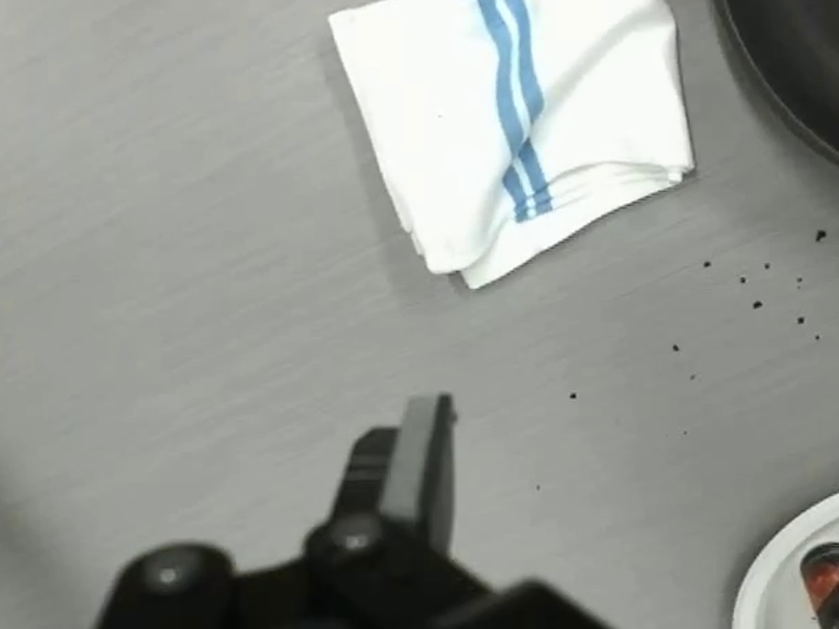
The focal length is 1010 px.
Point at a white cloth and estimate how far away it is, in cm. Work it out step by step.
Location: (507, 65)
Edges: (379, 163), (675, 33)
Span in the image = sqrt((675 - 379)^2 + (163 - 33)^2) = 323 px
Physical span ≈ 16.8 cm
Distance from the camera = focal length * physical span / span in the image = 1010 * 16.8 / 323 = 52.5 cm
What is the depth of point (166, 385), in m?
0.616
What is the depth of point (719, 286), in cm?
57.3
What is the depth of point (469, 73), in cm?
52.6
